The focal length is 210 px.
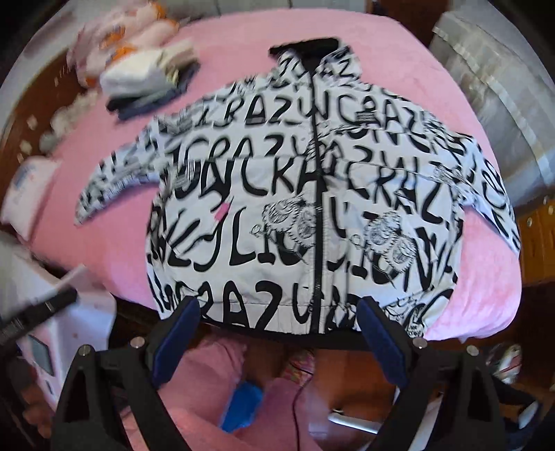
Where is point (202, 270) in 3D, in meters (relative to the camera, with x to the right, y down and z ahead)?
(-0.135, 0.057, 0.360)

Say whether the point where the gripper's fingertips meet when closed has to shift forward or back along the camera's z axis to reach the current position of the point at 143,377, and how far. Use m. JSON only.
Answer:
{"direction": "back", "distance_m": 0.076}

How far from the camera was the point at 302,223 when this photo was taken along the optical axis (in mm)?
331

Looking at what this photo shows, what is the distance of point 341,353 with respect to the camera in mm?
791

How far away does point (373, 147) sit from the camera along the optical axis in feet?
1.281

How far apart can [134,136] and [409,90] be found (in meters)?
0.875

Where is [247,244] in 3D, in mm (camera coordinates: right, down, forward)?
(-51, 10, 350)

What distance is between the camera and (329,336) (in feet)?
1.056

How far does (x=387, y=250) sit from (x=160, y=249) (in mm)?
415

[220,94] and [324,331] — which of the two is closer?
[324,331]

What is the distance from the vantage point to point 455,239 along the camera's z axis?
30.9 cm

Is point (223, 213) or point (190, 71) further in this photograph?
point (190, 71)

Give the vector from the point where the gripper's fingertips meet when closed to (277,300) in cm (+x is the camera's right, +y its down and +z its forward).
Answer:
(-0.3, 6.3, 20.0)

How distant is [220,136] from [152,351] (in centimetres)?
46.0

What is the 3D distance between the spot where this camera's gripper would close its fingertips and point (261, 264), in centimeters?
20.4

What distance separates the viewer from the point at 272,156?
40.4 centimetres

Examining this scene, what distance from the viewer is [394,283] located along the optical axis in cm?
30.5

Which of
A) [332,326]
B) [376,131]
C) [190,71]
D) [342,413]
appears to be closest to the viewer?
[332,326]

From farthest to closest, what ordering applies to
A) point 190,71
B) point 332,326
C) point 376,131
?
point 190,71
point 376,131
point 332,326

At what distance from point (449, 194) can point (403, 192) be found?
0.113m

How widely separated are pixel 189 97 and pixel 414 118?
25.66 inches

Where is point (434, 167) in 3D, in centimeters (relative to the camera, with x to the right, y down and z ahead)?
(33.0, -15.1, 34.8)

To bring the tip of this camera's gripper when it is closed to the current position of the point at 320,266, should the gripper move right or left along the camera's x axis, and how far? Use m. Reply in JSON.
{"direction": "right", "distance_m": 0.065}

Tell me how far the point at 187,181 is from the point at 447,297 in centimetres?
56.3

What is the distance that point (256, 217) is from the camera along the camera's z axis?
361mm

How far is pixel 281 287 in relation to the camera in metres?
0.327
